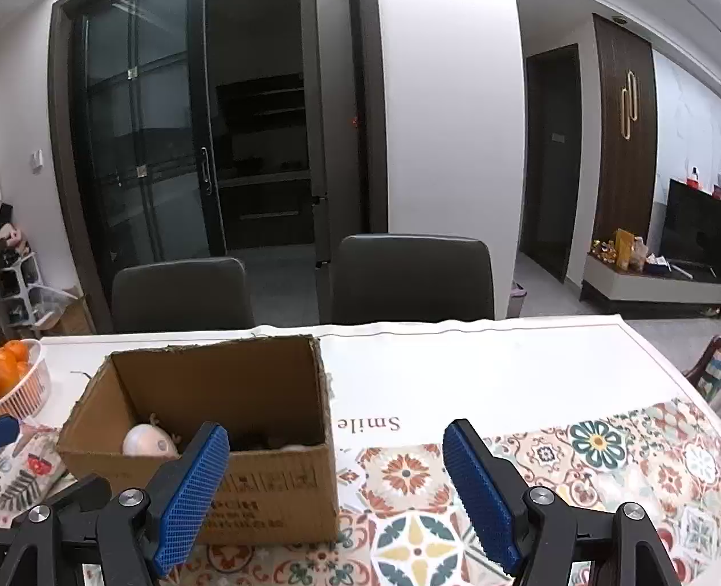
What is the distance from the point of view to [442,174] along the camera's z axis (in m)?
1.314

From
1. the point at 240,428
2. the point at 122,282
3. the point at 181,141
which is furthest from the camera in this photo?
the point at 181,141

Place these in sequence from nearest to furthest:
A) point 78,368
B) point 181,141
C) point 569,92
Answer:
point 78,368 < point 181,141 < point 569,92

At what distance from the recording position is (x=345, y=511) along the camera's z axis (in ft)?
0.990

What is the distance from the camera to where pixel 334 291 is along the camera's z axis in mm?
806

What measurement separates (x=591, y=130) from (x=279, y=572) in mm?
2951

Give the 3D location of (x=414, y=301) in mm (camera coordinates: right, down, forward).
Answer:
(123, 19, 792)

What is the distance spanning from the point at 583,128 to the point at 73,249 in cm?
341.2

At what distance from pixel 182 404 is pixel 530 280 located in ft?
9.506

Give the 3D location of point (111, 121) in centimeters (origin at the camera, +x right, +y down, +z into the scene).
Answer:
(-111.5, -84.6, 118.5)

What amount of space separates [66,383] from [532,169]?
12.266 ft

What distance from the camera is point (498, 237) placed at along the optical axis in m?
1.436

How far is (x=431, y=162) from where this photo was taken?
1292mm

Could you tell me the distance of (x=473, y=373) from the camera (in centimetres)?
50.7

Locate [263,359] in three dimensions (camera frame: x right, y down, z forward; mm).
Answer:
(-96, 65, 333)

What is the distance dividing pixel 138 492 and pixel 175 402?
0.317 metres

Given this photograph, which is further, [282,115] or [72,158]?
[282,115]

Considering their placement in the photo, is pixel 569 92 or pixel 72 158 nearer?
pixel 72 158

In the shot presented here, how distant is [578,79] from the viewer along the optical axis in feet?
6.498

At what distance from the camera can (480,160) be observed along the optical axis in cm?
129.2

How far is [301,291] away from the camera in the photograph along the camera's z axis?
2465 millimetres

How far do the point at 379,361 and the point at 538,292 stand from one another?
7.859 feet
